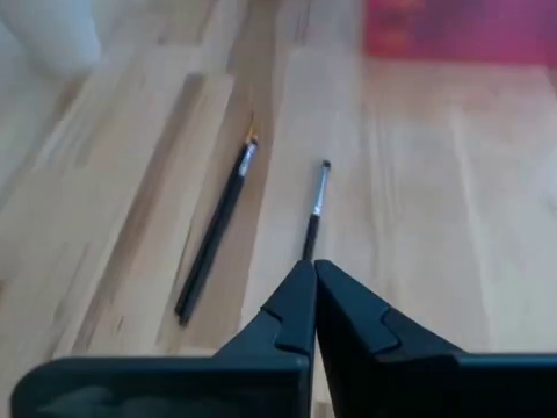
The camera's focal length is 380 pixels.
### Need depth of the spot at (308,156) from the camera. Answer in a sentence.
The distance from the camera to the spot at (308,156) comes out to 273 mm.

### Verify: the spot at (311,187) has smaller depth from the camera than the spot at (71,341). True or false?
False

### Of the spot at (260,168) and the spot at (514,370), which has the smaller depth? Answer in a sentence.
Of the two, the spot at (260,168) and the spot at (514,370), the one nearest the camera is the spot at (514,370).

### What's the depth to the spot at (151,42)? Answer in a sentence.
The distance from the camera to the spot at (151,42) is 361 mm.

